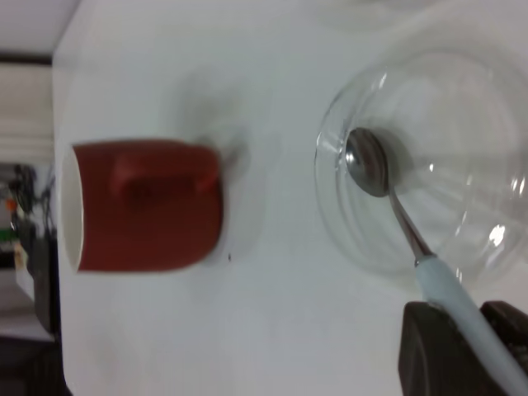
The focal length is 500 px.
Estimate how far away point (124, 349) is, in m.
0.550
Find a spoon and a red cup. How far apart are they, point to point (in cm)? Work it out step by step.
Spoon: at (365, 157), depth: about 19.9 cm
Red cup: at (142, 200), depth: about 29.5 cm
Offset across the image: about 11.2 cm
Depth offset = 29.5 - 19.9 = 9.6 cm
Straight-line distance = sqrt(offset across the image^2 + depth offset^2) = sqrt(11.2^2 + 9.6^2) = 14.8 cm
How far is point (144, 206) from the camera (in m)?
0.296
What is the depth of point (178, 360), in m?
0.412
